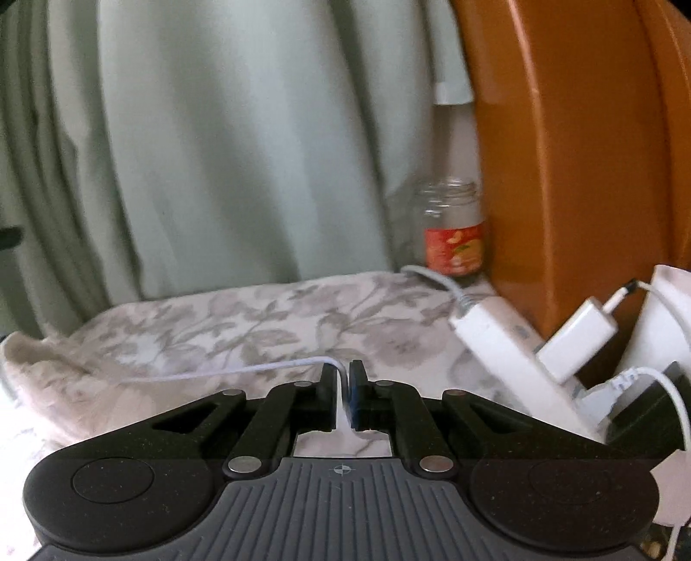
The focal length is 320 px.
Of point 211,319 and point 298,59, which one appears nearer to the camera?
point 298,59

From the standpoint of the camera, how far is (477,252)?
12.35 inches

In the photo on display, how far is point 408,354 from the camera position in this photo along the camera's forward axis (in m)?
0.26

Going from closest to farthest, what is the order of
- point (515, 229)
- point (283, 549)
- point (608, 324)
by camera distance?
point (283, 549)
point (608, 324)
point (515, 229)

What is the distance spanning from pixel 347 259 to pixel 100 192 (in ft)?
1.22

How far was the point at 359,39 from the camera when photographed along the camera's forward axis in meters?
0.25

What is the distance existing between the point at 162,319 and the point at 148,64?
13.36 inches

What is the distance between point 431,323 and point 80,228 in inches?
23.19

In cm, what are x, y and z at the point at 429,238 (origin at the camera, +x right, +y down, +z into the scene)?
(8.7, -5.4, 31.2)

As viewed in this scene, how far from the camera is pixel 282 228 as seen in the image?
391 mm

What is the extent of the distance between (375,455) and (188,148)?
36.6cm

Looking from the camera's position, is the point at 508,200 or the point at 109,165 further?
the point at 109,165

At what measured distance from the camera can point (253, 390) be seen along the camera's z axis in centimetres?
25.3

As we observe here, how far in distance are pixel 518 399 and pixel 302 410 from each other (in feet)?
0.57

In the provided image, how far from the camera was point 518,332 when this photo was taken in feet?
0.63

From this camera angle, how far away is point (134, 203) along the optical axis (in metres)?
0.36

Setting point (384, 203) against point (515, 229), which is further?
point (384, 203)

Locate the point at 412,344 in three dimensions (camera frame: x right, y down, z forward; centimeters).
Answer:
(6.0, 4.4, 27.2)

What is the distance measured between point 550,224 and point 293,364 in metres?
0.23

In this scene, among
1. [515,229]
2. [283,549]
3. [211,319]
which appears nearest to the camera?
[283,549]

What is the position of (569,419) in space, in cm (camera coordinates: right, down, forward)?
(13.7, 7.6, 15.0)

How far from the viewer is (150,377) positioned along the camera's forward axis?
0.940 ft

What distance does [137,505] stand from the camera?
3.5 cm
